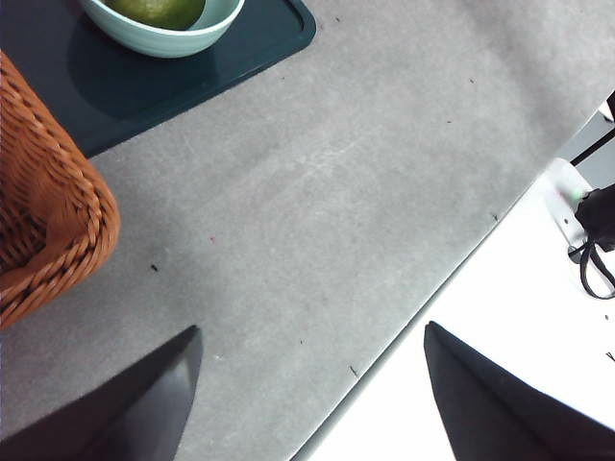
Question: Estimate the straight-line distance from the gripper tips to the dark tray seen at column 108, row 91. Roughly is fine.
Answer: 27 centimetres

Question: For the fingertips to meet the bowl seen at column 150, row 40, what sideways, vertical and forward/back shift is required? Roughly is fine.
Answer: left by 11 centimetres; up by 9 centimetres; forward by 21 centimetres

